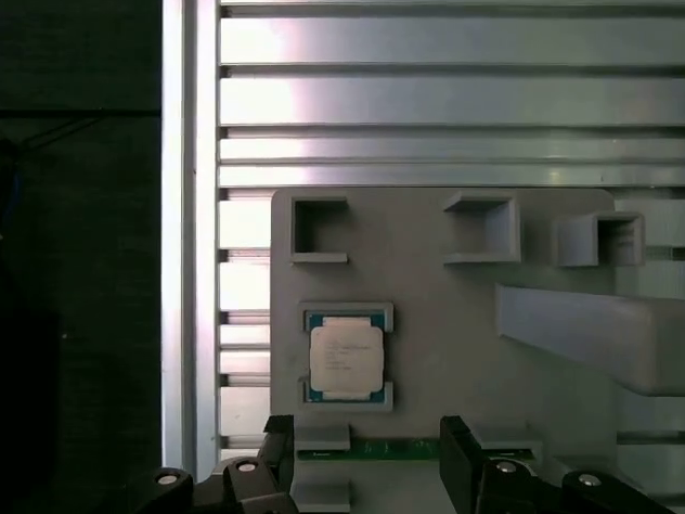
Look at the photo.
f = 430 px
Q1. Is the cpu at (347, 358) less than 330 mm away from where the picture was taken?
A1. yes

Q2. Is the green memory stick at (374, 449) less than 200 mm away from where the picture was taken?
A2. no

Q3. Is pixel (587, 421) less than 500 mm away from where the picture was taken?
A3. yes

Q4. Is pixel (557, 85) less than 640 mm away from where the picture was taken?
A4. yes

